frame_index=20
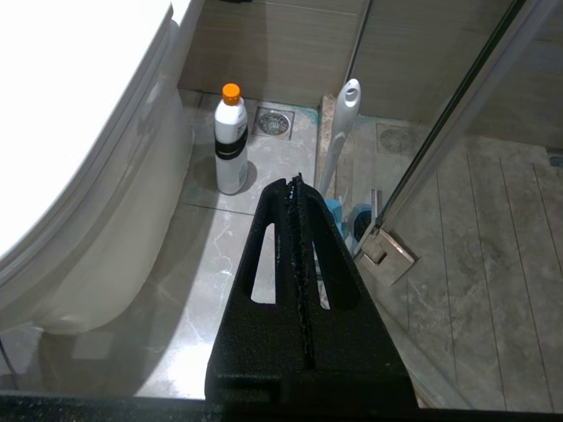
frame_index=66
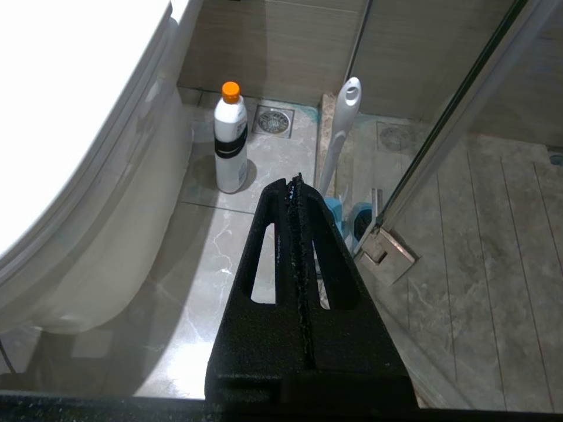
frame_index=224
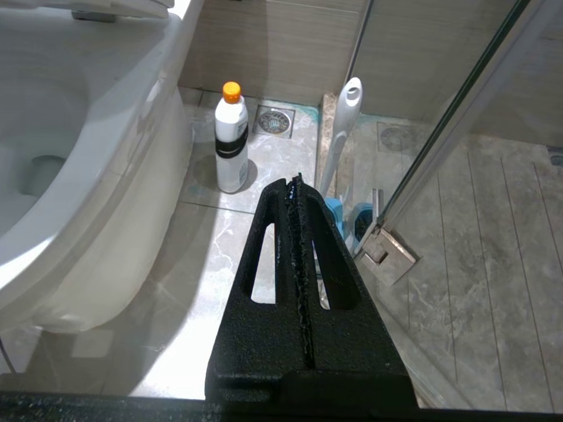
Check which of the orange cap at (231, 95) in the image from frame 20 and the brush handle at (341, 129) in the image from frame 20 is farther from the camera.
The orange cap.
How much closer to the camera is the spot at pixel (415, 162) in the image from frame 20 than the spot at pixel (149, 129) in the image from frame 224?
79 millimetres.
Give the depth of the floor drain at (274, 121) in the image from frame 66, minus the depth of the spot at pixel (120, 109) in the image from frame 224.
515 millimetres.
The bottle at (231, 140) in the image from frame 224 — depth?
675 millimetres.
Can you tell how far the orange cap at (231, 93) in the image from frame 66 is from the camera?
626 millimetres.
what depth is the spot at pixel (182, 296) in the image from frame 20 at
691 millimetres.
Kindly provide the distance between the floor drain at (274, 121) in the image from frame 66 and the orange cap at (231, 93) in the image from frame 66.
307 millimetres.
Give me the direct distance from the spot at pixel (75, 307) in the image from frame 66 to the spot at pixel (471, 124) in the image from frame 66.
565 millimetres.
